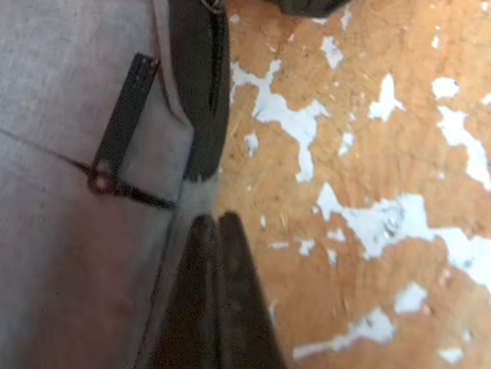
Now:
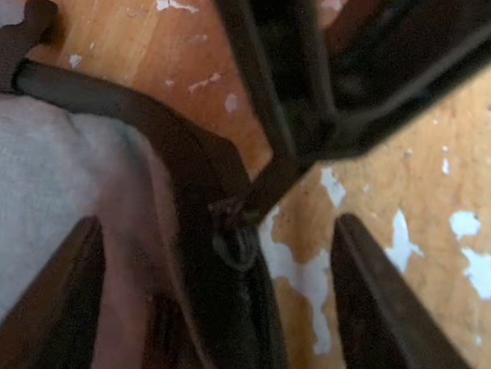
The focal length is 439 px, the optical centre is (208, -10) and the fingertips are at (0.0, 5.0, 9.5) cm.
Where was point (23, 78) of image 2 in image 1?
out of view
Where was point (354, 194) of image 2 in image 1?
[350, 59]
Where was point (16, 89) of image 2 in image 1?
out of view
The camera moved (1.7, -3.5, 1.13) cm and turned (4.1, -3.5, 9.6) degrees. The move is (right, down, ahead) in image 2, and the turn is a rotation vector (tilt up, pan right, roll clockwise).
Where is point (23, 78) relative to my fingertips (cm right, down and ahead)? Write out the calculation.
Same point in image 1: out of view, so can't triangulate
Depth: about 19.6 cm
Right of the camera: about -8.3 cm
Down from the camera: about 3.7 cm
From the fingertips = (right, down, depth) - fingertips = (-8.3, 3.7, 19.6) - (0.0, 5.0, 9.5) = (-8.3, -1.3, 10.1) cm
Is that point where the fingertips would close? no
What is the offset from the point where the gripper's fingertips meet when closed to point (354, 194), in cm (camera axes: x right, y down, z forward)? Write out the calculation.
Same point in image 1: (350, 59)
Lens distortion: small
With the camera's turn undone = (350, 59) rotated by (-4.1, 3.5, -9.6) degrees = (395, 65)
Parallax in y = 65 - 194 = -129 px
Pixels from centre = 65 - (-10) = 75 px
Depth = (focal length * move down - pixels from centre * move ahead) / parallax = (439 * (-3.5) - 75 * 1.13) / (-129) = (-1536.5 - 84.75) / (-129) = -1621.25 / (-129) = 12.6 cm
Right of the camera: about 4.2 cm
Down from the camera: about 5.5 cm
From the fingertips = (right, down, depth) - fingertips = (4.2, 5.5, 12.6) - (0.0, 5.0, 9.5) = (4.2, 0.5, 3.1) cm
Is that point where the fingertips would close? no
